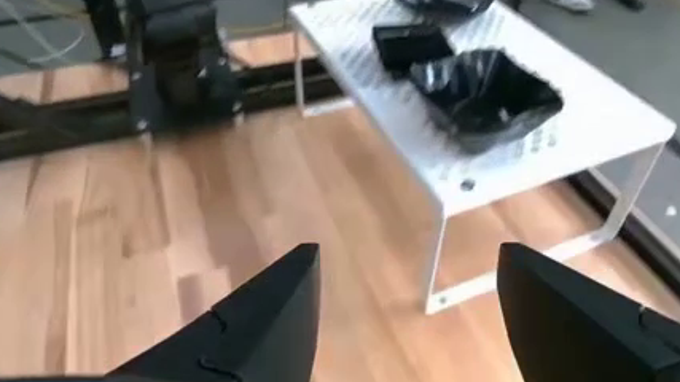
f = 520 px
Measured in 3D, the distance from point (676,70) to point (142,287) is 259cm.
Seen from the camera, point (144,225) lies at a depth of 51cm.
Point (593,258) sits 47cm from the camera.
Point (588,18) appears at a camera distance of 264cm.
The camera depth at point (676,70) is 228cm.
When point (590,27) and point (384,118) are compared by distance to the camera, the closer is point (384,118).
Relative to the camera, point (142,287) sits at a depth of 46cm.
